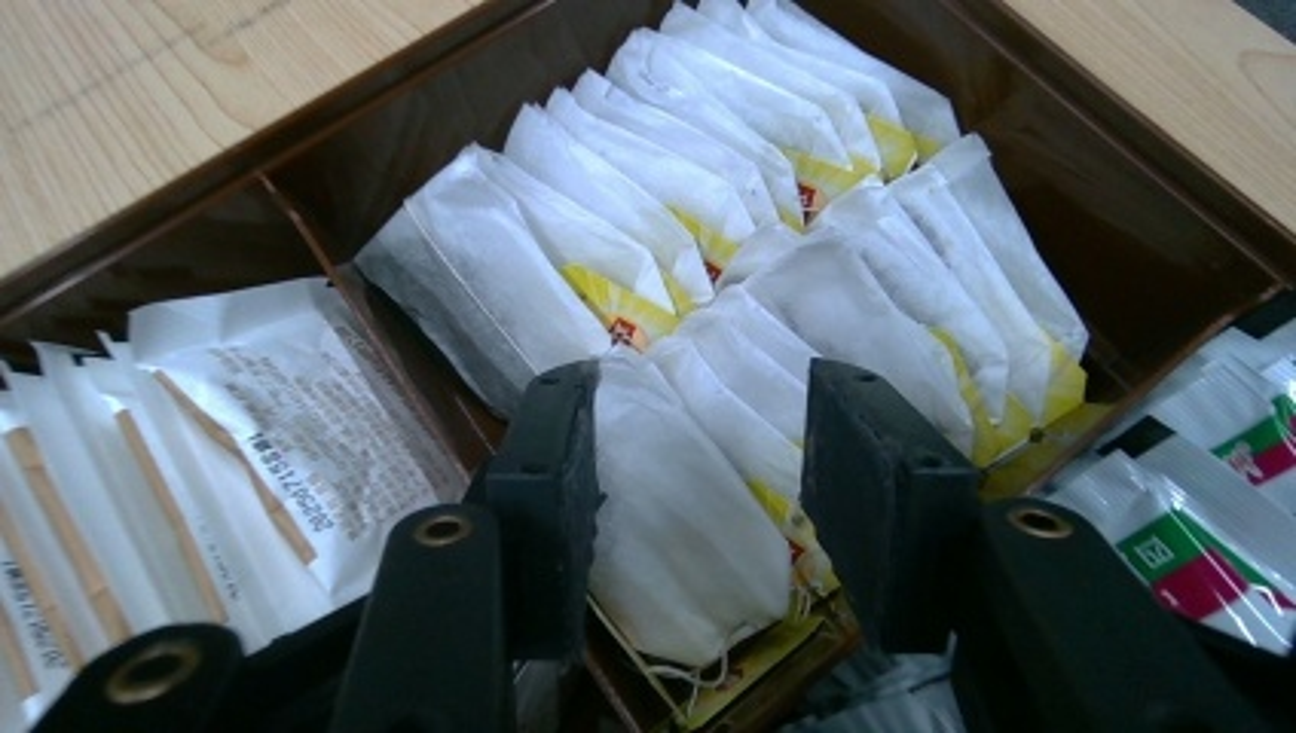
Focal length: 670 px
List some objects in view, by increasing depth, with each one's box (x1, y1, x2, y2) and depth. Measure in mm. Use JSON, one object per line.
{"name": "white paper stirrer packet", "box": [0, 394, 122, 666], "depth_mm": 104}
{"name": "white paper stirrer packet", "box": [104, 339, 336, 654], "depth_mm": 107}
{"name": "white paper stirrer packet", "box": [3, 370, 168, 641], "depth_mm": 107}
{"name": "white tea bag", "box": [34, 342, 220, 623], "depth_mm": 114}
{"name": "white tea bag", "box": [128, 278, 465, 605], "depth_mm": 122}
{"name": "brown organizer box", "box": [0, 0, 1296, 730], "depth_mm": 122}
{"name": "white tea bag", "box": [590, 348, 792, 669], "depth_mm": 123}
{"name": "white tea bag", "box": [743, 241, 972, 455], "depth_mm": 126}
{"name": "white tea bag", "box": [648, 336, 838, 596], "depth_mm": 128}
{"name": "white tea bag", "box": [929, 134, 1088, 363], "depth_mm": 139}
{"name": "white tea bag", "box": [355, 153, 608, 415], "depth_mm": 139}
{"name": "white tea bag", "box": [889, 168, 1055, 425], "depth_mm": 141}
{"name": "white tea bag", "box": [462, 147, 679, 351], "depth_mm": 142}
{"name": "white tea bag", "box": [746, 0, 960, 162], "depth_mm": 142}
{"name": "white paper stirrer packet", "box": [544, 89, 755, 281], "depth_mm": 143}
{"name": "white tea bag", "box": [504, 104, 712, 315], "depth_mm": 145}
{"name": "white tea bag", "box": [660, 0, 880, 180], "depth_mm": 145}
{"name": "white tea bag", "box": [697, 0, 917, 180], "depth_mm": 145}
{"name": "white tea bag", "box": [605, 31, 804, 229], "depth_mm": 148}
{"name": "white tea bag", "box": [572, 70, 779, 226], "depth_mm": 148}

